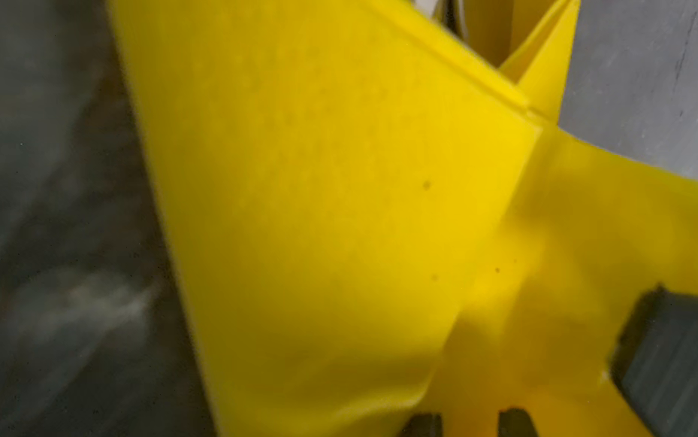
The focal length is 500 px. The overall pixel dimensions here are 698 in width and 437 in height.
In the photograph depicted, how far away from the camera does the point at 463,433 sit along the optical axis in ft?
0.33

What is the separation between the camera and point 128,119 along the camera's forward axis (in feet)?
0.19

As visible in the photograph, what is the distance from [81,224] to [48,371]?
0.01 metres

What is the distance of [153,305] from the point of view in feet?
0.22

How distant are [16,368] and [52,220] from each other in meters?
0.01

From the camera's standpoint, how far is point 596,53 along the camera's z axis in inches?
5.22

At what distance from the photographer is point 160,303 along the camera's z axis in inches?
2.71

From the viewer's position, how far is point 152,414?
0.244 feet

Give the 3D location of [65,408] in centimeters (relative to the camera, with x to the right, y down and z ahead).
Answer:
(-2.9, 1.9, 6.6)

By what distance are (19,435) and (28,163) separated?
0.090ft

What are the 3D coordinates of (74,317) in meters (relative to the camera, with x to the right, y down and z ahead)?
(-0.028, 0.009, 0.063)

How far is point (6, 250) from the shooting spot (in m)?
0.06

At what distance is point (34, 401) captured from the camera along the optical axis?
0.06 meters

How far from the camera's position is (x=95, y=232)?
0.200 feet

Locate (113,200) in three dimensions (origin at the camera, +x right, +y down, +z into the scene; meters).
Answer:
(-0.024, -0.002, 0.061)
